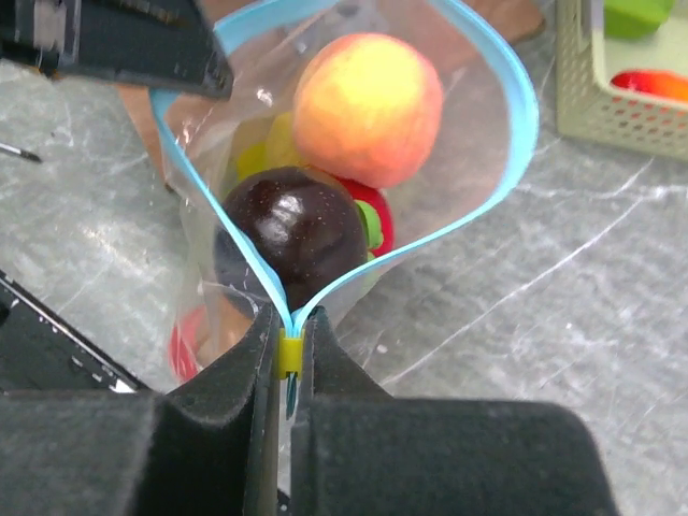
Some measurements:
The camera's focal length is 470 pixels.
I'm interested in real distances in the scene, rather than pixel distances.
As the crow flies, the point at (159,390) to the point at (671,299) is 462 millimetres.
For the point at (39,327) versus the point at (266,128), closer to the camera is the point at (266,128).
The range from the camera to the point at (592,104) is 430 millimetres.
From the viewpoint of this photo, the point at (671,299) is 451 millimetres away.
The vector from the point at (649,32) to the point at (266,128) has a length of 513 millimetres.
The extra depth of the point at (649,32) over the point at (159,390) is 169 millimetres.
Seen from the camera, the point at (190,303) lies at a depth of 369 millimetres.
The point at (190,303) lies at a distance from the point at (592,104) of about 393 millimetres.
